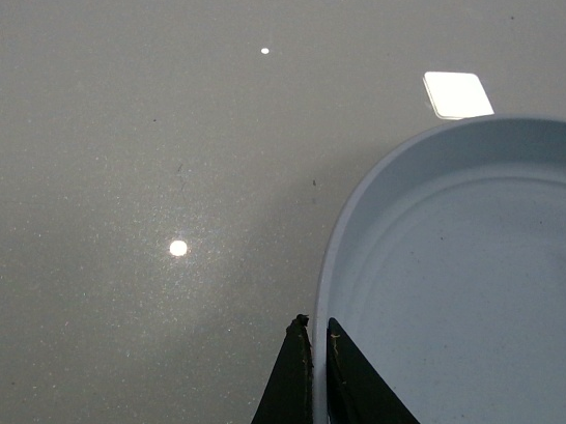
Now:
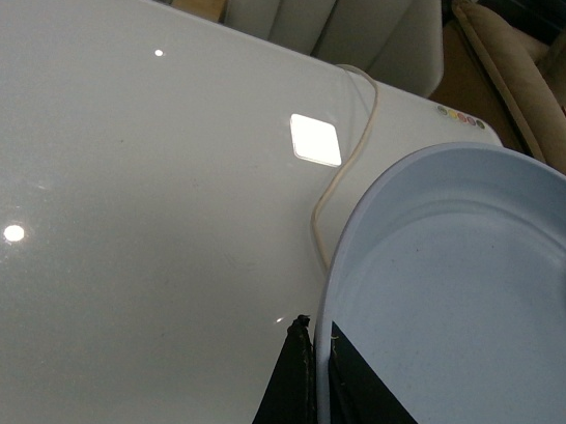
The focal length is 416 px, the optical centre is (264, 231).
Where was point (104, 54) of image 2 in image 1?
out of view
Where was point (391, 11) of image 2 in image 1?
out of view
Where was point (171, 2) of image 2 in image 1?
out of view
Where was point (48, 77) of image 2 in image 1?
out of view
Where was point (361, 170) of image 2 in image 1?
out of view
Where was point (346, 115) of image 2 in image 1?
out of view
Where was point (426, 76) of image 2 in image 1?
out of view
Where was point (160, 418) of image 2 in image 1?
out of view
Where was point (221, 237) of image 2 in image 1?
out of view
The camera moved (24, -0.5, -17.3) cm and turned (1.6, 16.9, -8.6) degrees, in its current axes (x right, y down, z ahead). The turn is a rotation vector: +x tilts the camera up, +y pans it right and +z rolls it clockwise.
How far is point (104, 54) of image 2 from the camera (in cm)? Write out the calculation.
Same point in image 1: out of view, so can't triangulate
Depth by eye ≈ 49.5 cm
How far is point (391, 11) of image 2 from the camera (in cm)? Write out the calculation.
Same point in image 1: out of view, so can't triangulate
Depth by eye ≈ 79.8 cm
